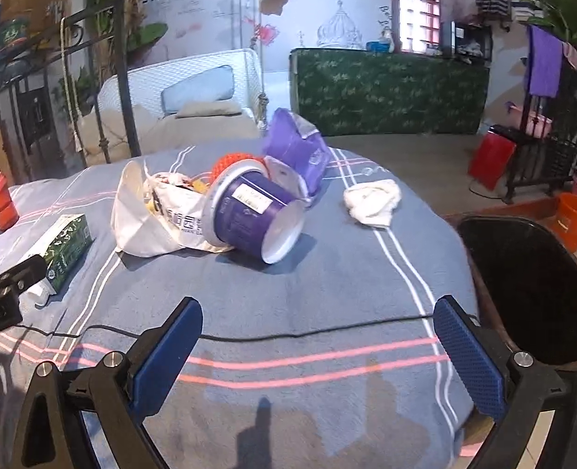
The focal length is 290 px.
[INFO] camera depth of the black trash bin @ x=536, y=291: 32.7 cm.
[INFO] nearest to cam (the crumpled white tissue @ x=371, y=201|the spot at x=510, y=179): The crumpled white tissue @ x=371, y=201.
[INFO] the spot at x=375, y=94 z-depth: 202.8 cm.
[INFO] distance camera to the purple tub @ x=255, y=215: 22.4 cm.
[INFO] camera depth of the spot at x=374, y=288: 21.4 cm.
